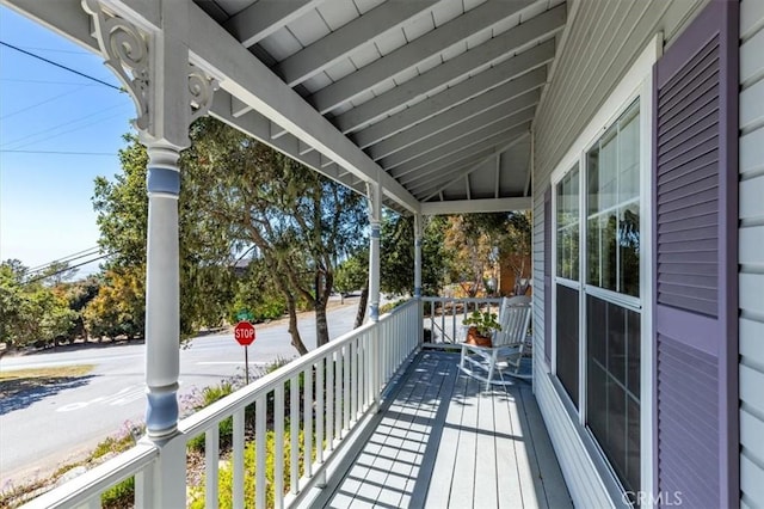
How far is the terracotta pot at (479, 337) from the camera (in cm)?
470.9
